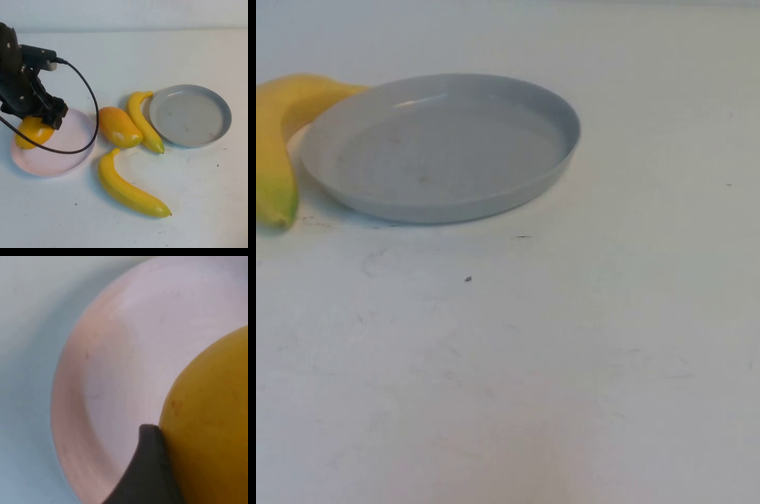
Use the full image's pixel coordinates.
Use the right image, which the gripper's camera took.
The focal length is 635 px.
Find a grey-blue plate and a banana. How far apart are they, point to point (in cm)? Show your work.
Grey-blue plate: at (439, 148), depth: about 45.0 cm
Banana: at (282, 136), depth: about 40.5 cm
Difference across the image: about 8.8 cm
Depth difference = 45.0 - 40.5 = 4.5 cm
Distance = sqrt(difference across the image^2 + depth difference^2) = sqrt(8.8^2 + 4.5^2) = 9.9 cm
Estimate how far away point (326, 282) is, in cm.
34.3
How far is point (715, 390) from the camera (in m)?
0.29
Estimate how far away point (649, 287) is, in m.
0.35
